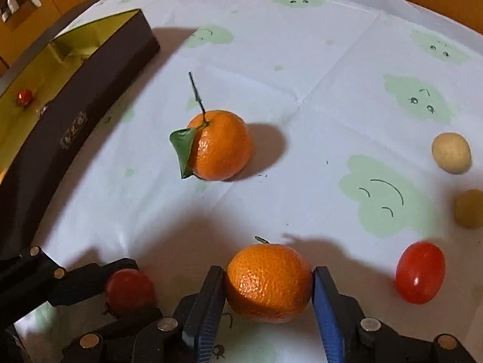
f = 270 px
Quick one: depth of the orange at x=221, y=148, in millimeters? About 138 mm
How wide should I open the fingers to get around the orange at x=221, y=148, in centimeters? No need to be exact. About 3 cm
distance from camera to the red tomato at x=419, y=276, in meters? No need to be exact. About 0.11 m
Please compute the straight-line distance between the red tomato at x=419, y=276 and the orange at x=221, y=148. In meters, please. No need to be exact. About 0.12 m
